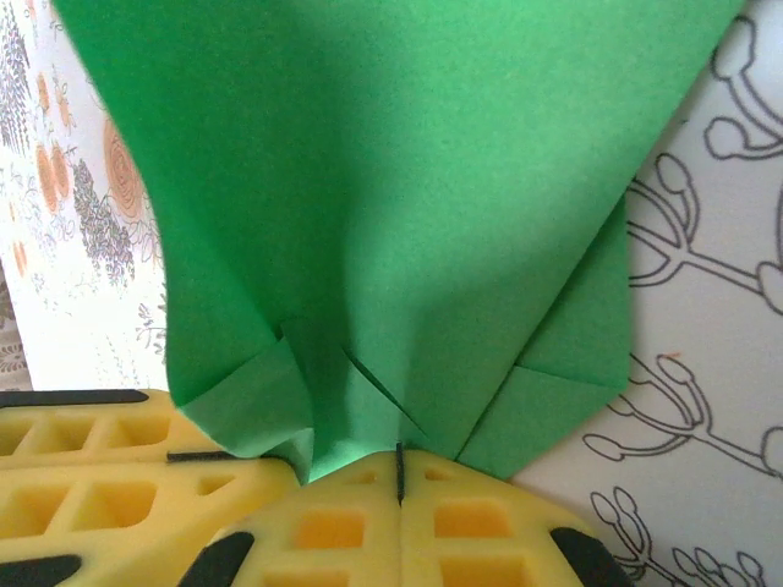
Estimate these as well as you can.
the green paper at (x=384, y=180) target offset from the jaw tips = 0 inches left; 2 inches up; 0 inches forward
